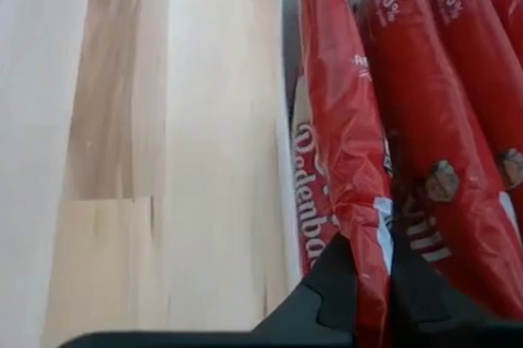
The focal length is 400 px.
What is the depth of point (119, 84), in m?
0.201
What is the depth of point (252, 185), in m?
0.192
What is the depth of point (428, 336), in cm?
5.7
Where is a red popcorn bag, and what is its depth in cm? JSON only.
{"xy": [425, 110], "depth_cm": 10.6}
